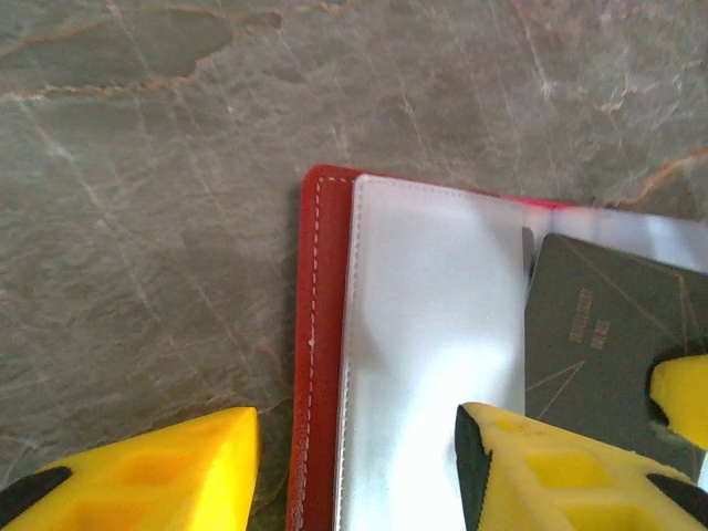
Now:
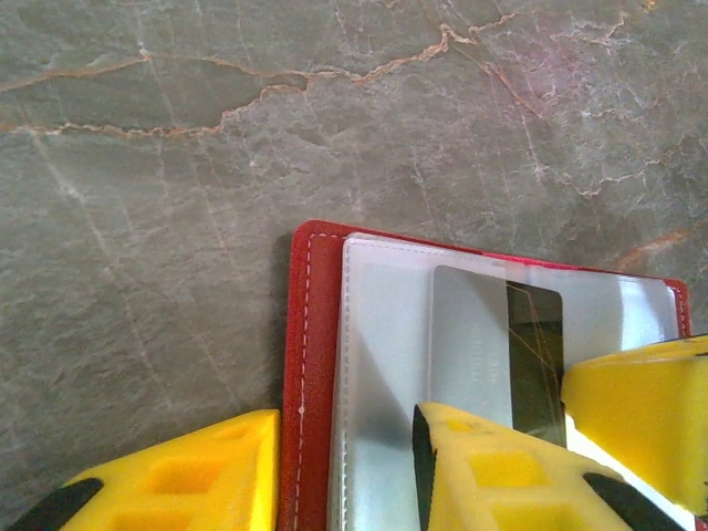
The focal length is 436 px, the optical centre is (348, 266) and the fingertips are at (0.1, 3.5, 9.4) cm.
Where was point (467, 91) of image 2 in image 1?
[459, 8]
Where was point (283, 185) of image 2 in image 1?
[264, 127]
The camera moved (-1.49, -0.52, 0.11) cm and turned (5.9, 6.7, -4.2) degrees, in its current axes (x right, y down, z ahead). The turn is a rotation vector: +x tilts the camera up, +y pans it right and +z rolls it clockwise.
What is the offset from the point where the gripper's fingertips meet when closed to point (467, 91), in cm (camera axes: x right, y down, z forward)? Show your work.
Same point in image 1: (459, 8)
Lens distortion: small
Without the rotation = (459, 8) rotated by (-5.9, -6.7, 4.2) degrees = (417, 77)
Shift in x = 417 - 467 = -50 px
Pixels from centre = 417 - 348 = 69 px
Depth = (focal length * move right - pixels from centre * move ahead) / shift = (436 * (-1.49) - 69 * 0.11) / (-50) = (-649.64 - 7.59) / (-50) = -657.23 / (-50) = 13.1 cm
Right of the camera = (x - centre x) * depth / focal length = (467 - 348) * 13.1 / 436 = 3.6 cm
Down from the camera = (y - centre y) * depth / focal length = (91 - 266) * 13.1 / 436 = -5.3 cm
From the fingertips = (right, down, depth) - fingertips = (3.6, -5.3, 13.1) - (0.1, 3.5, 9.4) = (3.5, -8.8, 3.7) cm
If I closed now, would that point be between the fingertips? no
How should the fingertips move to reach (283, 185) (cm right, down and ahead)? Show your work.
Same point in image 1: (264, 127)
Lens distortion: small
Without the rotation = (264, 127) rotated by (-5.9, -6.7, 4.2) degrees = (222, 164)
Shift in x = 222 - 283 = -61 px
Pixels from centre = 222 - 348 = -126 px
Depth = (focal length * move right - pixels from centre * move ahead) / shift = (436 * (-1.49) - (-126) * 0.11) / (-61) = (-649.64 - (-13.86)) / (-61) = -635.78 / (-61) = 10.4 cm
Right of the camera = (x - centre x) * depth / focal length = (283 - 348) * 10.4 / 436 = -1.6 cm
Down from the camera = (y - centre y) * depth / focal length = (185 - 266) * 10.4 / 436 = -1.9 cm
From the fingertips = (right, down, depth) - fingertips = (-1.6, -1.9, 10.4) - (0.1, 3.5, 9.4) = (-1.7, -5.4, 1.0) cm
If I closed now, would that point be between the fingertips? no
